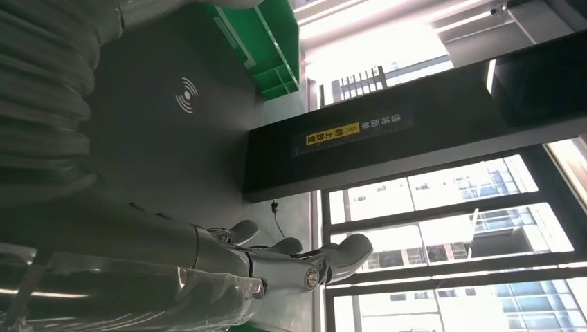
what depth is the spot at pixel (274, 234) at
Around 61.9 centimeters.

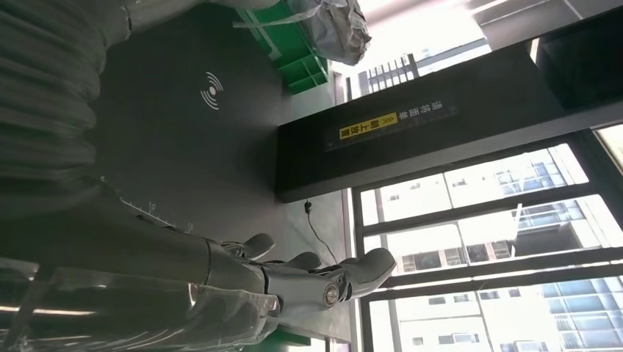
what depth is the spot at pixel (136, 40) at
Around 33.1 centimeters.

